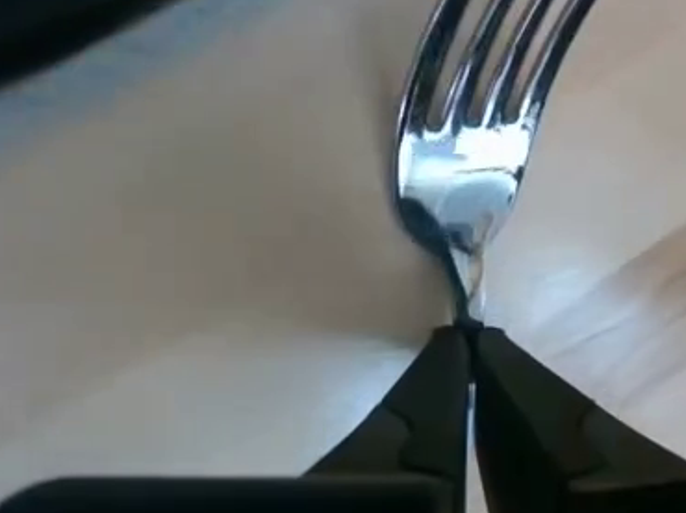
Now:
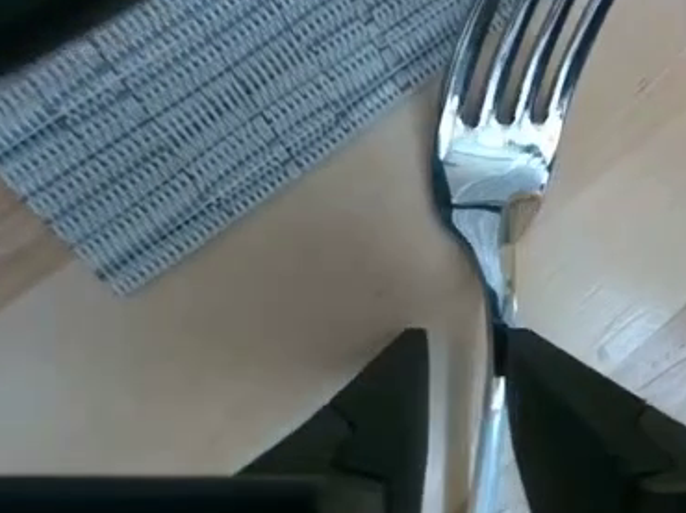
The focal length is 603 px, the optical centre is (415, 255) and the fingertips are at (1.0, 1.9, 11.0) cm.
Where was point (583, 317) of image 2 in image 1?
[507, 272]
